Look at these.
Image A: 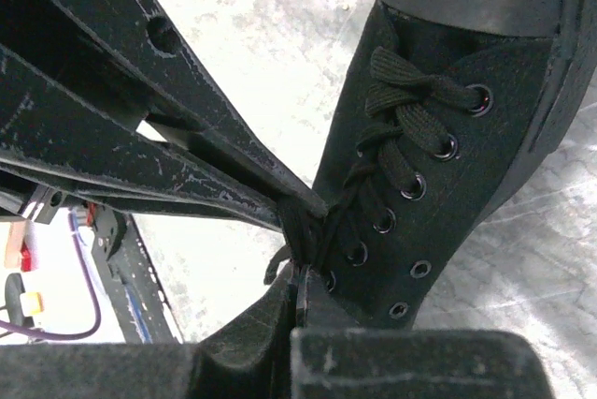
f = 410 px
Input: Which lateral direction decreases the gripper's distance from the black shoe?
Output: right
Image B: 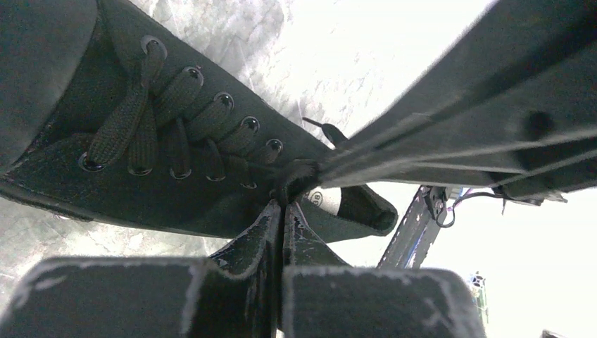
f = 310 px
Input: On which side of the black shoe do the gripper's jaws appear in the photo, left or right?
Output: right
